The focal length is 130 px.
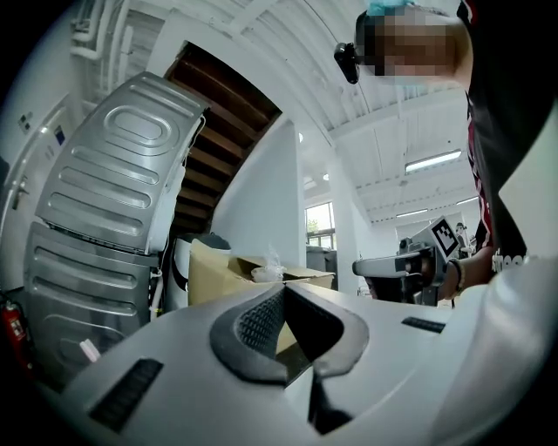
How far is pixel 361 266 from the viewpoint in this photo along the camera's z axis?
17.6 centimetres

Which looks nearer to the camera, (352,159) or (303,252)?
(303,252)

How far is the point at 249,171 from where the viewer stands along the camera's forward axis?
170.2 centimetres

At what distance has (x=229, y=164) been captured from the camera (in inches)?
63.48

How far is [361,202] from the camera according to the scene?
11.349 feet

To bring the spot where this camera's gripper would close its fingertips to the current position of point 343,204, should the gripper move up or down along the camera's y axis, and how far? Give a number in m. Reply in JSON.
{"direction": "up", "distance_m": 0.273}

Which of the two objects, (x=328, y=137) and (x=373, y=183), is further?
(x=373, y=183)

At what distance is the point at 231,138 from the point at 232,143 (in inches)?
2.66

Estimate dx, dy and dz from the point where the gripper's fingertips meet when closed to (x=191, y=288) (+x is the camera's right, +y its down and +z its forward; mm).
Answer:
(-410, 253, 378)

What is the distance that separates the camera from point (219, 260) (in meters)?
0.725

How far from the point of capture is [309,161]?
2.551 metres

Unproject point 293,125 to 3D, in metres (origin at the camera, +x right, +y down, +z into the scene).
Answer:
(0.145, -1.116, 1.328)

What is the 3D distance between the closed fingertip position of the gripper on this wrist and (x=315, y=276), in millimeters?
466

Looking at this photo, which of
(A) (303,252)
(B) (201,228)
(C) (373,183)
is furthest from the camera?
(C) (373,183)

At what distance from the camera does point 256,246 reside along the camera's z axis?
1202 mm

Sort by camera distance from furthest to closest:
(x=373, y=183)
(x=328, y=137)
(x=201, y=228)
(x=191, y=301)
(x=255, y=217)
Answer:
(x=373, y=183), (x=201, y=228), (x=328, y=137), (x=255, y=217), (x=191, y=301)

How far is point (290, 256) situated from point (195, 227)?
1767 millimetres

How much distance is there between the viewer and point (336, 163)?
179.1 cm

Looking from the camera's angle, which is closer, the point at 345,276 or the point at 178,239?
the point at 178,239

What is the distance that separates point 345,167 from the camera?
2.023 meters

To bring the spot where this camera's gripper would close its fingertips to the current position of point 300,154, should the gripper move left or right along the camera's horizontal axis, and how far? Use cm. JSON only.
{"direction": "right", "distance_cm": 18.6}

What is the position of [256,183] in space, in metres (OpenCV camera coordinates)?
(-0.281, -0.441, 1.494)

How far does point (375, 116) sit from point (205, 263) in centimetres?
223.5

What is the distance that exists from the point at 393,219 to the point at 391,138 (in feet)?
15.958

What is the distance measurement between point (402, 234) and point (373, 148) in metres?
5.005

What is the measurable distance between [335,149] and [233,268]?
6.578ft

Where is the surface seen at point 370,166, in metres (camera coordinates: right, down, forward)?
(1.773, -1.069, 2.195)
